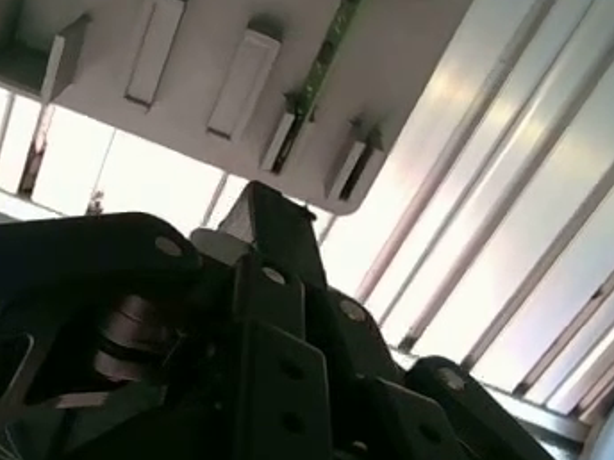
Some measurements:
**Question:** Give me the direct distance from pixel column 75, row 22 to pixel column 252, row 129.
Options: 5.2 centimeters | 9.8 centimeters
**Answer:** 9.8 centimeters

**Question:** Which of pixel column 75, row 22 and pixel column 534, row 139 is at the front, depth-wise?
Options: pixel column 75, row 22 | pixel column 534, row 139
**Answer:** pixel column 75, row 22

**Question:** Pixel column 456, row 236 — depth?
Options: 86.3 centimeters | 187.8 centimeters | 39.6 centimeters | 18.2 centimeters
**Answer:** 39.6 centimeters

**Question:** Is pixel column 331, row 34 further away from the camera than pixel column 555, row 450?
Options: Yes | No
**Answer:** No

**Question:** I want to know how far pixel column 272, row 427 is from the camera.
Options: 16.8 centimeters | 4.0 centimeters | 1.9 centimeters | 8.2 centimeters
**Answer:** 8.2 centimeters

